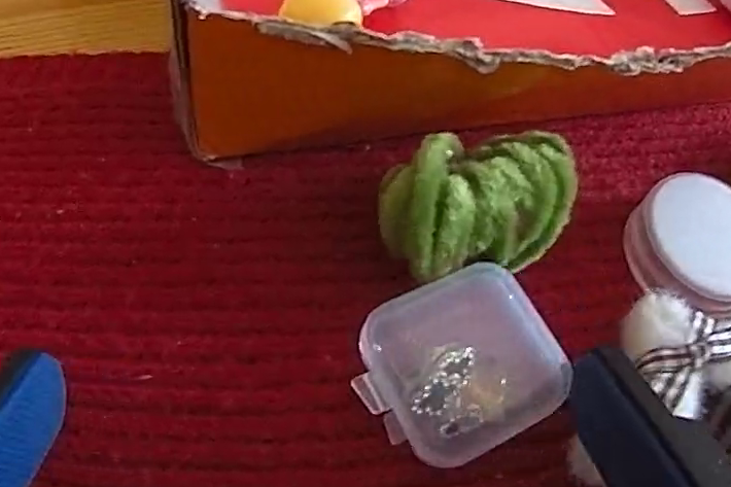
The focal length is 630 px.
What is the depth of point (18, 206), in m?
0.139
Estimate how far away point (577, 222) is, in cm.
14.1
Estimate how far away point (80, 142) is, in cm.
15.4
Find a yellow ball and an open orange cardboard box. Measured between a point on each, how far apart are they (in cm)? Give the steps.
Yellow ball: pixel (319, 0), depth ≈ 16.1 cm
Open orange cardboard box: pixel (520, 87), depth ≈ 12.9 cm
Gap across the image ≈ 5.0 cm
Depth gap = 16.1 - 12.9 = 3.2 cm
Total distance = sqrt(gap across the image^2 + depth gap^2) = sqrt(5.0^2 + 3.2^2) = 5.9 cm
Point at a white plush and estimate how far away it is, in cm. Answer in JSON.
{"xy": [724, 374], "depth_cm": 10.2}
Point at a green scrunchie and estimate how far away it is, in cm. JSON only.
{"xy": [478, 204], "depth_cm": 11.5}
